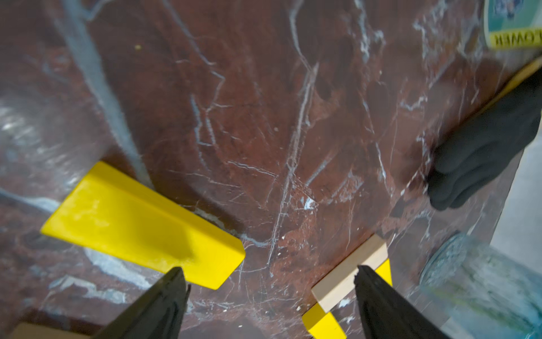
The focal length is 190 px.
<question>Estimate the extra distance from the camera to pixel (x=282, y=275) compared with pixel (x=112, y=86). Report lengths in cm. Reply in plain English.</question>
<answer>With pixel (x=112, y=86) set to zero depth, pixel (x=282, y=275) sits at 9.1 centimeters.</answer>
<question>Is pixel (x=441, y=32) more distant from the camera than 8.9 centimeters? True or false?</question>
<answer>True</answer>
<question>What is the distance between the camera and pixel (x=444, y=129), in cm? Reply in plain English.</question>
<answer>Relative to the camera, pixel (x=444, y=129) sits at a depth of 19.0 centimeters.</answer>
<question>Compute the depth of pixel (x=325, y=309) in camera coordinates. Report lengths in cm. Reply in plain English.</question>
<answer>Pixel (x=325, y=309) sits 19.4 centimeters from the camera.</answer>
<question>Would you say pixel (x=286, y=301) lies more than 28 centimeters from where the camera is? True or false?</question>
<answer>False</answer>
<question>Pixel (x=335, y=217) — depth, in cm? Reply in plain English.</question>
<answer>The distance between the lens and pixel (x=335, y=217) is 17.0 centimeters.</answer>
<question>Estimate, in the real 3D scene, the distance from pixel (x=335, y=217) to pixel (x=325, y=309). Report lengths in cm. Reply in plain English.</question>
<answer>Taking depth into account, pixel (x=335, y=217) and pixel (x=325, y=309) are 9.8 centimeters apart.</answer>
